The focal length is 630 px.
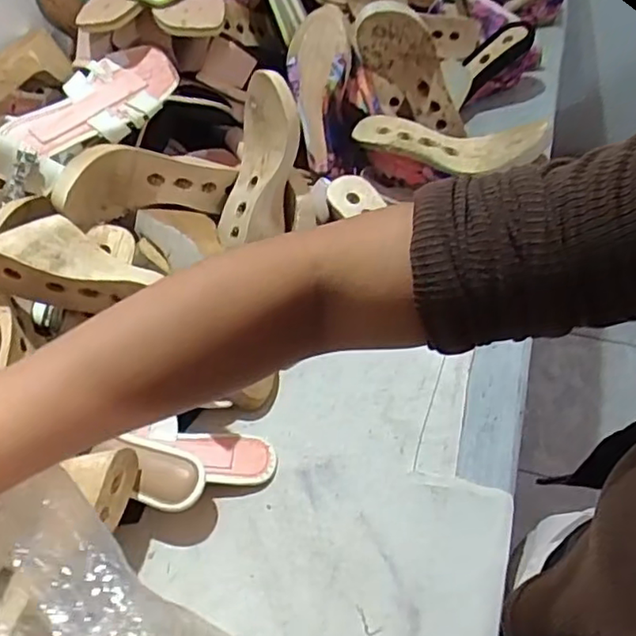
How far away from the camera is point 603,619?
0.286 meters

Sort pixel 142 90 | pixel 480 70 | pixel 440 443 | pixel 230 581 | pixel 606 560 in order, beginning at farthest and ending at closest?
pixel 480 70 → pixel 142 90 → pixel 440 443 → pixel 230 581 → pixel 606 560

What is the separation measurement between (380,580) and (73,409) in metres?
0.389

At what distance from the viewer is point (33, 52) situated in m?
0.735

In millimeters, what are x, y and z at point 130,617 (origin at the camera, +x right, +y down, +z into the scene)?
(-68, 108, 228)

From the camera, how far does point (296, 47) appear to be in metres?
0.774

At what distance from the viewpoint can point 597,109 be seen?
100.7cm

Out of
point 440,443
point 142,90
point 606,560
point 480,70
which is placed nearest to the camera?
point 606,560

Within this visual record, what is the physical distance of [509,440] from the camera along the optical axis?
636mm

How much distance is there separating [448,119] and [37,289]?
559mm

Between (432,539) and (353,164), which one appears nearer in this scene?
(432,539)

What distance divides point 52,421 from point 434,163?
61.3cm

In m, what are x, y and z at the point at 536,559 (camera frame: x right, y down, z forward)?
(0.181, 0.200, 0.522)

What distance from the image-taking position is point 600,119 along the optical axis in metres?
1.013

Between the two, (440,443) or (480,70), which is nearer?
(440,443)

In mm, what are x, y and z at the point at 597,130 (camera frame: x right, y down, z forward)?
(455, -305, 1025)

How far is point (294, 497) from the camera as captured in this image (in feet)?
2.034

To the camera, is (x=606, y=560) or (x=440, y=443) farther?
(x=440, y=443)

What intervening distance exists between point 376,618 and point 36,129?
616 millimetres

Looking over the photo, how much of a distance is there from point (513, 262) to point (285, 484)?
421mm

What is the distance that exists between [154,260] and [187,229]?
0.049m

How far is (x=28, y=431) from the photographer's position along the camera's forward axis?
261 millimetres

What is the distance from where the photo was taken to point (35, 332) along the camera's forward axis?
0.653 m
